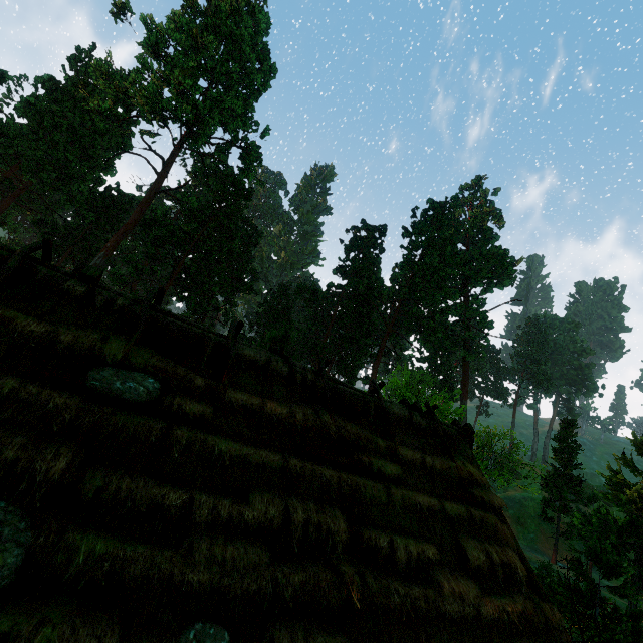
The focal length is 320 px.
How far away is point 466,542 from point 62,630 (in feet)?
20.4

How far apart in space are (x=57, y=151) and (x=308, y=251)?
49.7m

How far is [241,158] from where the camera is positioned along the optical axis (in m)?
37.6

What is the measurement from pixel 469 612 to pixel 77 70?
58757 millimetres

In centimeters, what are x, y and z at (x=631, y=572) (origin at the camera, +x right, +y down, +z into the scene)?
(945, 764, 980)

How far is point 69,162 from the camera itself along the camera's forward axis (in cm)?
3547

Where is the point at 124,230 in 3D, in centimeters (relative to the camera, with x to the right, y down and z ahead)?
(-2159, -994, 3516)

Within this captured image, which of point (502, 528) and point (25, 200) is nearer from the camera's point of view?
point (502, 528)

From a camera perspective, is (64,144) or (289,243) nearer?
(64,144)

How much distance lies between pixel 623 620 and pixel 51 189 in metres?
53.8

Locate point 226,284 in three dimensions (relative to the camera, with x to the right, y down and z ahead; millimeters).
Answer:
(-11259, -4349, 38125)

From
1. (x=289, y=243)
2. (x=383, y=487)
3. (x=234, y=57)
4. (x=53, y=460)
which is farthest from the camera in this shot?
(x=289, y=243)

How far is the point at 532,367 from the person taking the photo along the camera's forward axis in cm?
6644

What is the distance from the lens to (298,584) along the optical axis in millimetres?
4000

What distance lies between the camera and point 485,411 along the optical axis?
72375mm

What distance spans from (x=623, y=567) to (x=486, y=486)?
20.8ft

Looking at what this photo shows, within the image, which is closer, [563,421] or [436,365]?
[563,421]

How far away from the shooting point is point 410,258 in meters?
47.3

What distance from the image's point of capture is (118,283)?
31484 mm

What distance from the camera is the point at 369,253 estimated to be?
5012 cm

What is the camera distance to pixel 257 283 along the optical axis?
236ft

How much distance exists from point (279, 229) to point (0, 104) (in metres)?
47.4

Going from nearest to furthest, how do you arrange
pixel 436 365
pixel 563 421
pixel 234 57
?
pixel 234 57, pixel 563 421, pixel 436 365
